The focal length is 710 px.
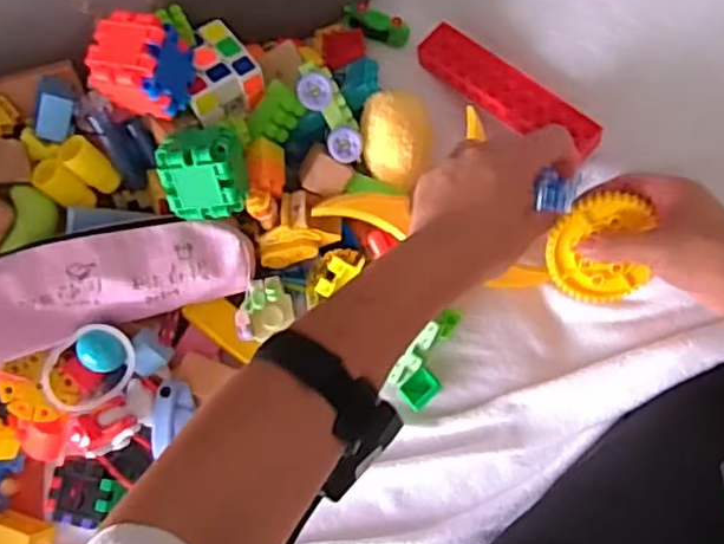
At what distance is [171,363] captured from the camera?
55.7 centimetres

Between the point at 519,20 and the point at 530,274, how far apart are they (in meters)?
0.20

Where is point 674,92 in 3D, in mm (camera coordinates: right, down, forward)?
(232, -129, 537)

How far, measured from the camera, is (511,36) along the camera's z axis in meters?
0.58

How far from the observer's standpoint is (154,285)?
52.4cm

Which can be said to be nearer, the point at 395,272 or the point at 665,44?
the point at 395,272

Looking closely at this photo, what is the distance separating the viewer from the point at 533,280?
558mm

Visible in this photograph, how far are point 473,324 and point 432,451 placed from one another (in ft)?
0.34

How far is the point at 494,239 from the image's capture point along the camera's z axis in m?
0.45

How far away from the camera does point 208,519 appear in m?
0.31

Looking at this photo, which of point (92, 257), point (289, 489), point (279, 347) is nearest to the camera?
point (289, 489)

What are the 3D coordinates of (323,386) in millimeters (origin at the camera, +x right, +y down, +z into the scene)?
(-19, 60, 367)

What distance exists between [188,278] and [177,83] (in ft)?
0.42

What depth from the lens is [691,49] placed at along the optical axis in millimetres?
540

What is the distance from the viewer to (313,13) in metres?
0.59

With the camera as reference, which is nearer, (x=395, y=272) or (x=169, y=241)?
(x=395, y=272)

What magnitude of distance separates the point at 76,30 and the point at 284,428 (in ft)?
1.10

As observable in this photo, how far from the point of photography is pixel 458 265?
43.3cm

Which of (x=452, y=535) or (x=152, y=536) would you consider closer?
(x=152, y=536)

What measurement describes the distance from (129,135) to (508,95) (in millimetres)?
278

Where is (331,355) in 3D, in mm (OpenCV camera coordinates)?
(-15, 45, 373)

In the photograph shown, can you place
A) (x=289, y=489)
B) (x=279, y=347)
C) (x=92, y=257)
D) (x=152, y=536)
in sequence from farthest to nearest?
1. (x=92, y=257)
2. (x=279, y=347)
3. (x=289, y=489)
4. (x=152, y=536)

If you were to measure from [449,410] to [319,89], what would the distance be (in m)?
0.25
